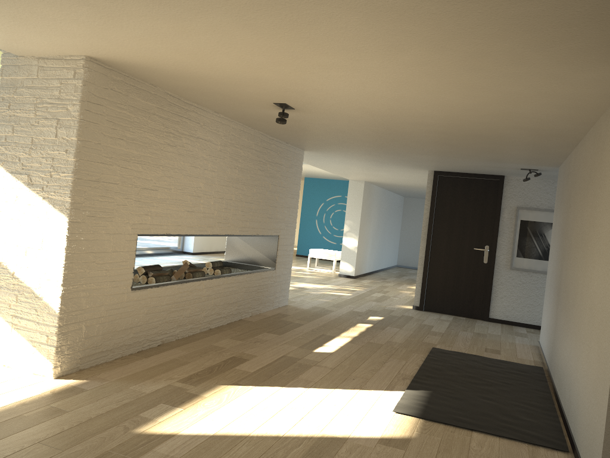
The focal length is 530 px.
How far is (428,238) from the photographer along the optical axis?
7321 millimetres

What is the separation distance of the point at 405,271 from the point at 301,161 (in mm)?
7803

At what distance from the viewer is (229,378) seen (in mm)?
3553

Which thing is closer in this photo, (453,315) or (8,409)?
(8,409)

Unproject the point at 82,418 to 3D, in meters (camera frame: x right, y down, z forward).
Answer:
(-1.13, 0.99, 2.68)

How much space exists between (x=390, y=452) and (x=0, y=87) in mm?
3225

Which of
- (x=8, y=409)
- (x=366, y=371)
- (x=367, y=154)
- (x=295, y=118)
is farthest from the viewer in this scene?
(x=367, y=154)

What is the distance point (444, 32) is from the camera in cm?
218

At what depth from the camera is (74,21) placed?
100 inches

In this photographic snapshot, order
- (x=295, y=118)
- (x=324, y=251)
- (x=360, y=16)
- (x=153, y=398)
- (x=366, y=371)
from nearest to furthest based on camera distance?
1. (x=360, y=16)
2. (x=153, y=398)
3. (x=366, y=371)
4. (x=295, y=118)
5. (x=324, y=251)

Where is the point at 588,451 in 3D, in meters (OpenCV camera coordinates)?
(1.37, 1.10, 2.54)

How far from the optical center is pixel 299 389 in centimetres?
348

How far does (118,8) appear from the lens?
2.30 metres

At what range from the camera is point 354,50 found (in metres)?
2.53

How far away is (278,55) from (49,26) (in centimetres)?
116

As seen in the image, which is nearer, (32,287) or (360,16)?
(360,16)

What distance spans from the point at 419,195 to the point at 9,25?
11313 millimetres

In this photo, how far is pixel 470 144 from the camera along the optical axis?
485 cm

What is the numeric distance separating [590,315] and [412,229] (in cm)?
1178

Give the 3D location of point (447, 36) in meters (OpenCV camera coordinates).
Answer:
(0.60, -0.78, 2.22)

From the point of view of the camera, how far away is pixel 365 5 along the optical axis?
1993 millimetres

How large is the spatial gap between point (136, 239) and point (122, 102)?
962 mm

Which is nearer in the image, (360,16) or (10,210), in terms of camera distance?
(360,16)
